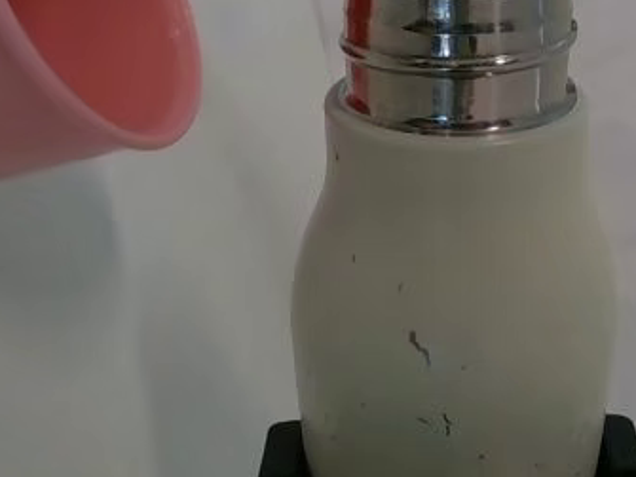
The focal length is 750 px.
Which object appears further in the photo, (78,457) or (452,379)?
(78,457)

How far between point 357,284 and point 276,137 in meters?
0.320

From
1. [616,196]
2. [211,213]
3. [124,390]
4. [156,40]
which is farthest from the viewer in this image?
[616,196]

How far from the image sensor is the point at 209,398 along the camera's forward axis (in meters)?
0.302

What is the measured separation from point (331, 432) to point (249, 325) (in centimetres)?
20.5

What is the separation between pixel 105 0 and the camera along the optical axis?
7.20 inches

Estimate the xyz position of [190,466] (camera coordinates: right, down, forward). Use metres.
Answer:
(-0.044, 0.081, 0.279)

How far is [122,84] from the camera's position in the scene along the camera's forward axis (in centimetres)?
18.0

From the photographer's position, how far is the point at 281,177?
0.429 meters

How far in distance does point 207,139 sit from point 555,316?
0.859ft

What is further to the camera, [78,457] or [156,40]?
[78,457]

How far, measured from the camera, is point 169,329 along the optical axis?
0.291m

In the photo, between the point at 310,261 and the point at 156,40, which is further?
the point at 156,40

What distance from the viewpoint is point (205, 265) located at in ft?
1.077

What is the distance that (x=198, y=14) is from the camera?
15.29 inches

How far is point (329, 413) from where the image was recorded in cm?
14.4

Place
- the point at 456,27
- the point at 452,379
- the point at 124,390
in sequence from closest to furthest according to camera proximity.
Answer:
the point at 456,27 → the point at 452,379 → the point at 124,390

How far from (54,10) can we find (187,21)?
0.103ft

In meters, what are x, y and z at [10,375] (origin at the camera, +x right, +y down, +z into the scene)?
(-0.082, 0.037, 0.217)

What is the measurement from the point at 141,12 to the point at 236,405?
18.2cm

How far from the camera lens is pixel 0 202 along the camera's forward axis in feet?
0.760

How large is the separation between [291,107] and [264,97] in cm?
4.0

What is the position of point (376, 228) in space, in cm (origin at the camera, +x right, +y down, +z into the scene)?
(1.0, -0.2, 12.2)
